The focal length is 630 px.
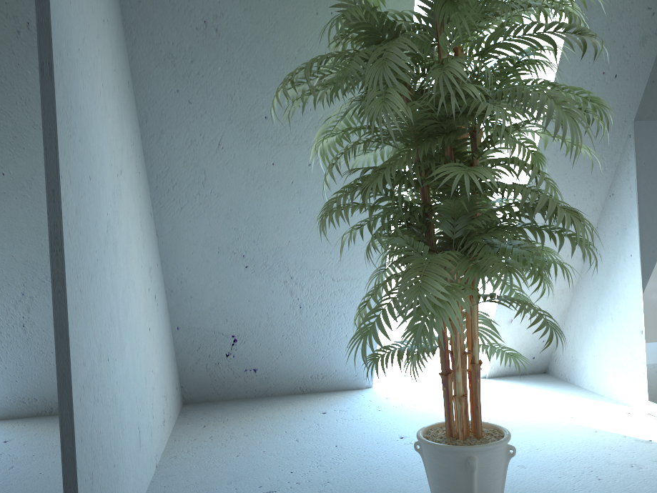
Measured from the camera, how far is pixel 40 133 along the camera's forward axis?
4.51ft

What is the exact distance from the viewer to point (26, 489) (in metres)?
1.17

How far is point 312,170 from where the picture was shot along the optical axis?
287 cm

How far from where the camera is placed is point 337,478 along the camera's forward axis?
2.34m

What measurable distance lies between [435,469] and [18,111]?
146 centimetres

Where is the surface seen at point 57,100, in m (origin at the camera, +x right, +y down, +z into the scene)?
(-0.62, -0.34, 1.46)

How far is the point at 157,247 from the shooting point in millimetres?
2978

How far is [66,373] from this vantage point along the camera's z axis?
4.74 feet

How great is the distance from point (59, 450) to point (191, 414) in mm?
2078

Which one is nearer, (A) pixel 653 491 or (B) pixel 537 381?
(A) pixel 653 491

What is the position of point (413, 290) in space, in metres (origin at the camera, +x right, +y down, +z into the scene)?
(0.21, 0.11, 1.53)

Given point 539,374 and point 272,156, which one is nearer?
point 272,156

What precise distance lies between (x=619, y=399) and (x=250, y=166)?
2156mm

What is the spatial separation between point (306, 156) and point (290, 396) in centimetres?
155

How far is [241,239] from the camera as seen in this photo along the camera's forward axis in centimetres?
304

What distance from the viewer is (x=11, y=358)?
114 centimetres

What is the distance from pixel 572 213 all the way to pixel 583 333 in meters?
2.07

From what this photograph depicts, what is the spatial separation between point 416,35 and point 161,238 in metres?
1.72

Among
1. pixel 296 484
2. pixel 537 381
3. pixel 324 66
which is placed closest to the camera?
pixel 324 66

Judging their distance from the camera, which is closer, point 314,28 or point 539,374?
point 314,28

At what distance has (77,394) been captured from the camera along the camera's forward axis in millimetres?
1486

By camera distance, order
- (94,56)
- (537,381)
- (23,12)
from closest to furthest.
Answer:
1. (23,12)
2. (94,56)
3. (537,381)

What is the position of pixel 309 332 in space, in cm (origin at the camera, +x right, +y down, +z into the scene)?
(-10, 47, 346)
